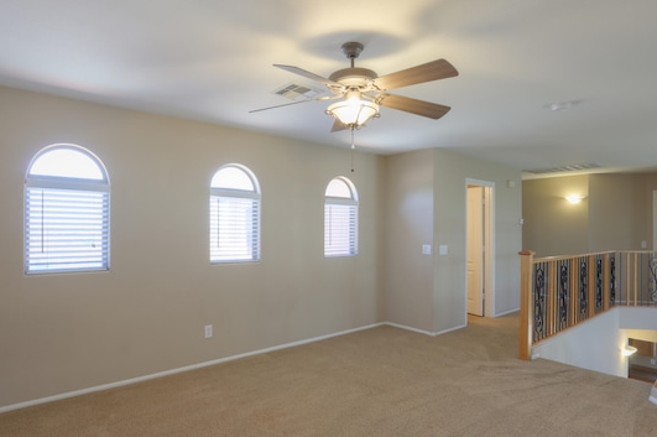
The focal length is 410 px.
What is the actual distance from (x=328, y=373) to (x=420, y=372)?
35.1 inches

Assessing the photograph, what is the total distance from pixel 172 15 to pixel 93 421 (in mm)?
2773

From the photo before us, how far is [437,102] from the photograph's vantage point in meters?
3.43

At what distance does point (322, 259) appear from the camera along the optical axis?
514 centimetres

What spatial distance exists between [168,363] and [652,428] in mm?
3872

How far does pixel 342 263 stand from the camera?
17.6 feet

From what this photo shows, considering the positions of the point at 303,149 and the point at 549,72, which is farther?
the point at 303,149

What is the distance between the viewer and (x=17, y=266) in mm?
3064

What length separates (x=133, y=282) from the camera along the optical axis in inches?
143

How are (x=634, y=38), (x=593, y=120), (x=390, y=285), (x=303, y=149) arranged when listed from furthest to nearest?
1. (x=390, y=285)
2. (x=303, y=149)
3. (x=593, y=120)
4. (x=634, y=38)

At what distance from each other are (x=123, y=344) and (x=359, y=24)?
3231 mm

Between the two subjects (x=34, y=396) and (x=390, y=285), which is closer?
(x=34, y=396)

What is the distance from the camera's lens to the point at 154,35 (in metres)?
2.25

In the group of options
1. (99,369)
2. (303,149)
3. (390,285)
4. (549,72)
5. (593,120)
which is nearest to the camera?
(549,72)

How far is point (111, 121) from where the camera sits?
3531 millimetres

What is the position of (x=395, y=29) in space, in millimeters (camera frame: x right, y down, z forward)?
(353, -1006, 2208)

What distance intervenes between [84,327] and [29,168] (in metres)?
1.36

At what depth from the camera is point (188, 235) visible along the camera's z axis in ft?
13.1

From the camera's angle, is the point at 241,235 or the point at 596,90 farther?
the point at 241,235

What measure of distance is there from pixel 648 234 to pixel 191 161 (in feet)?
27.2

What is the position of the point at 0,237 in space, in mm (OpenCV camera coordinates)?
(-2480, 141, 2999)

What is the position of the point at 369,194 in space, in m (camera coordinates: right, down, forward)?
(0.57, -0.33, 5.76)

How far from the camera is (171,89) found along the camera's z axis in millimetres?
3122
